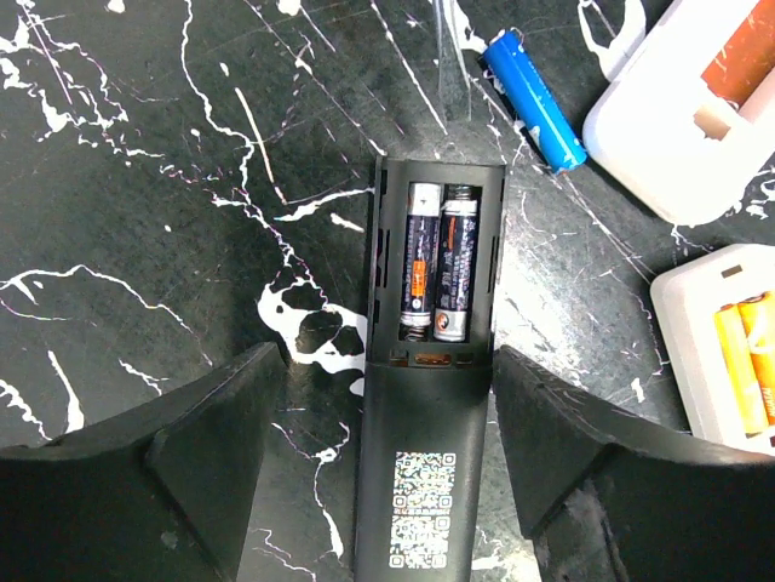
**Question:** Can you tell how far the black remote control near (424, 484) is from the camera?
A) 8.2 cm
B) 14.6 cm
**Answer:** B

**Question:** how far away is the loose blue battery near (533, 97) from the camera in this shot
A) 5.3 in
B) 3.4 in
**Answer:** A

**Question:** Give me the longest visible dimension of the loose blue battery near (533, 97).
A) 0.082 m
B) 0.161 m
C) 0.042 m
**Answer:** C

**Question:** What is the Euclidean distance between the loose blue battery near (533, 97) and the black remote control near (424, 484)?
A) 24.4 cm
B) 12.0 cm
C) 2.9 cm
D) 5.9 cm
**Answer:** B

